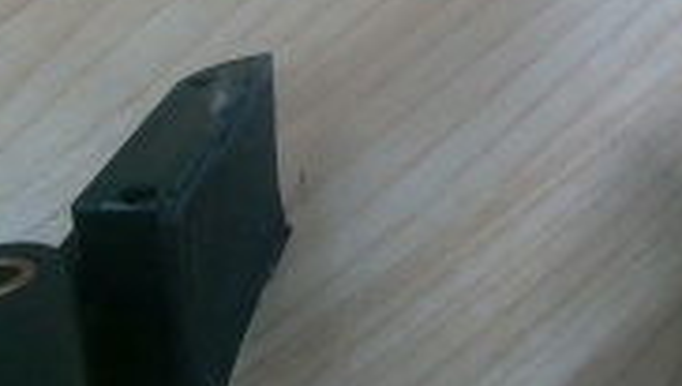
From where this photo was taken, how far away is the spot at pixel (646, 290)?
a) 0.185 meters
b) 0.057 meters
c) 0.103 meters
c
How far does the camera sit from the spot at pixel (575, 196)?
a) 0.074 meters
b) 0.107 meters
b
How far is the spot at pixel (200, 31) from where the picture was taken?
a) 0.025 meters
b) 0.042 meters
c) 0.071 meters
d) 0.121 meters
d
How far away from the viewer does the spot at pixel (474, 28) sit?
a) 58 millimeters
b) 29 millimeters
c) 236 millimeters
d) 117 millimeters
d
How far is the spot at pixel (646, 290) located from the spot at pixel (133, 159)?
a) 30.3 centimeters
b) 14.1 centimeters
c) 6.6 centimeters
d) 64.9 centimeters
c
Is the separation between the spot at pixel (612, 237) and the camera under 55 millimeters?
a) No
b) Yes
a
